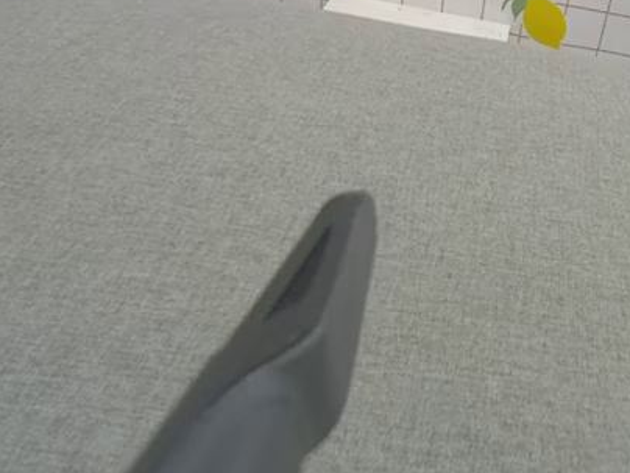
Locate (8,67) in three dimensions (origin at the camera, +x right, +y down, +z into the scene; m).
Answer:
(-0.128, -0.073, 0.353)

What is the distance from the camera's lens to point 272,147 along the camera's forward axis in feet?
0.980

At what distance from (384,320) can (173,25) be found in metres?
0.222

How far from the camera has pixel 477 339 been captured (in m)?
0.223

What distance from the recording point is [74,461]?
0.671 feet

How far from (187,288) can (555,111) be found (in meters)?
0.179

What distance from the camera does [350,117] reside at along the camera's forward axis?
315mm

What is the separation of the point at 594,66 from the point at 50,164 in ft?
0.835

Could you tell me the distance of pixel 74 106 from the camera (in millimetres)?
325

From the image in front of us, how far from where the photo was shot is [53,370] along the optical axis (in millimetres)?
224

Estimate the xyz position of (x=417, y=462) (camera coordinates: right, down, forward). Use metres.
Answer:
(0.026, 0.056, 0.195)

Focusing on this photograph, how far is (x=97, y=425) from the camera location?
21.1 centimetres

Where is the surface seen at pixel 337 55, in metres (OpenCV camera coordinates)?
(0.010, -0.087, 0.364)

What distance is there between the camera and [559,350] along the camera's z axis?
8.60 inches

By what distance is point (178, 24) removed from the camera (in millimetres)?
392
